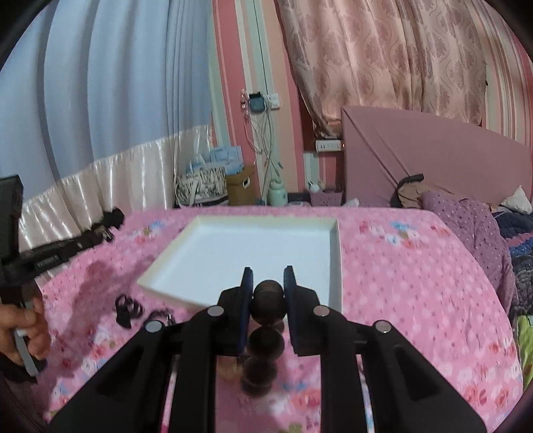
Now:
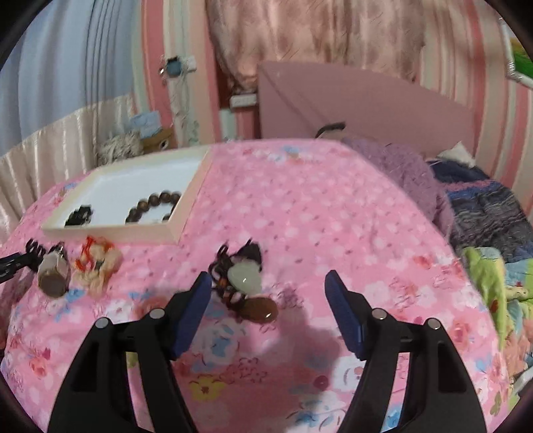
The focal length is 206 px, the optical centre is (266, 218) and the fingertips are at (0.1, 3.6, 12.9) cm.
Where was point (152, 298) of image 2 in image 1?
[309, 390]
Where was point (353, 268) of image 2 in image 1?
[454, 358]
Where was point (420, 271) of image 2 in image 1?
[491, 356]
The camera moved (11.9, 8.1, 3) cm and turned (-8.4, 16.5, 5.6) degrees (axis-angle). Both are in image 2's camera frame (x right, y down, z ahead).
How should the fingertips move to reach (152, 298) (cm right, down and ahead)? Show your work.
Same point in image 1: (309, 390)
Lens distortion: too large to triangulate
Depth by eye ≈ 16.2 cm
Right of the camera ≈ -10.8 cm
Down from the camera ≈ 7.5 cm
From the fingertips = (right, down, depth) - fingertips = (-10.8, 7.5, 16.2) - (0.1, 3.6, 12.9) = (-10.9, 3.9, 3.3) cm
If I closed now, would that point be between the fingertips? no
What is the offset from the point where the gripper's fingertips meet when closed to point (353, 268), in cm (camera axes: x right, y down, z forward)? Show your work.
Same point in image 1: (454, 358)
Lens distortion: too large to triangulate
Depth by eye ≈ 18.0 cm
Right of the camera ≈ 8.3 cm
Down from the camera ≈ 4.8 cm
From the fingertips = (right, down, depth) - fingertips = (8.3, 4.8, 18.0) - (0.1, 3.6, 12.9) = (8.2, 1.2, 5.1) cm
If I closed now, would that point be between the fingertips? no
